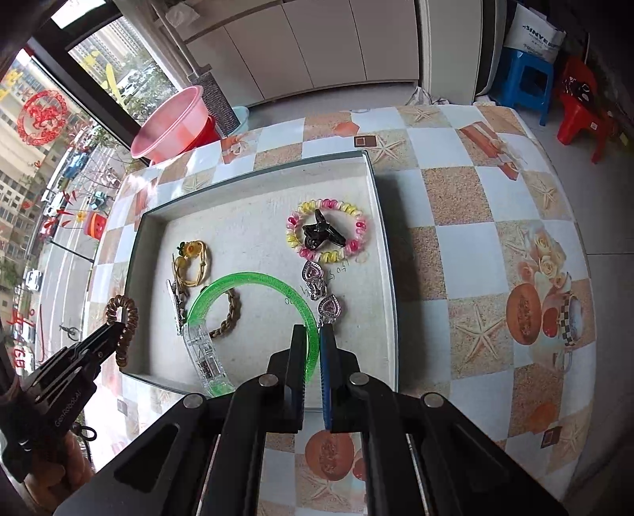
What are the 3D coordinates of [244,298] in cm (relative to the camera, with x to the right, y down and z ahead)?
(-6.1, 2.5, 22.0)

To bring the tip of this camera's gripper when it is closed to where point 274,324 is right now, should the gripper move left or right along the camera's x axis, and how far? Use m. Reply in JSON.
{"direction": "left", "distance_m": 0.032}

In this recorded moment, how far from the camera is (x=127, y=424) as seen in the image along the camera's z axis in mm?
215

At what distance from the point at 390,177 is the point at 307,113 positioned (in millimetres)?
1115

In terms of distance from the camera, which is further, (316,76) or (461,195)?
(316,76)

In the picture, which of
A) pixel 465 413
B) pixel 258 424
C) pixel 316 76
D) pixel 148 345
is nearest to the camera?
pixel 258 424

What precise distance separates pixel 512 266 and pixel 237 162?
1.104 feet

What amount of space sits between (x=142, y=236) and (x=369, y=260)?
0.28 meters

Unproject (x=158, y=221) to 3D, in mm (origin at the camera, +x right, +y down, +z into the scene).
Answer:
(-209, -68, 283)

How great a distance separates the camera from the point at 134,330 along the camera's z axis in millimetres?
162

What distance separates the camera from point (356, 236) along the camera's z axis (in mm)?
202

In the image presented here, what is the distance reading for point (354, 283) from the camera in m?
0.20

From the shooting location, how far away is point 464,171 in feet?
0.66

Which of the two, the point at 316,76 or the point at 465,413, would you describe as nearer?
the point at 465,413

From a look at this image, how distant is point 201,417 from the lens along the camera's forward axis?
0.06 meters

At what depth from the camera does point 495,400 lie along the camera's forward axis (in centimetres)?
13.6

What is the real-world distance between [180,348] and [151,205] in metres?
0.23

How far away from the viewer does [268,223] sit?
23.9 centimetres

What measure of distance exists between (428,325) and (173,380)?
0.846ft

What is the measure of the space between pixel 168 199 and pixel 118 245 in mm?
123

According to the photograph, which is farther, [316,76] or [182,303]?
[316,76]

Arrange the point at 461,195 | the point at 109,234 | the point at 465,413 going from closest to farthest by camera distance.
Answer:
the point at 465,413
the point at 461,195
the point at 109,234

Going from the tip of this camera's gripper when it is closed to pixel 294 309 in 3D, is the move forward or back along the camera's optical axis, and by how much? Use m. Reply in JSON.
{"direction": "forward", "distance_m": 0.074}

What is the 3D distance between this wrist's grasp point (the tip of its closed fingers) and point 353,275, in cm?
8.5

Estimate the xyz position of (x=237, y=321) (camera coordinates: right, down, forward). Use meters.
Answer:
(-0.068, 0.046, 0.215)

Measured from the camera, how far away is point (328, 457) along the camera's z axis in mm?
161

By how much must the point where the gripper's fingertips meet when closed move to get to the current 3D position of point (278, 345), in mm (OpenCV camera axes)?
(-28, 26, 70)
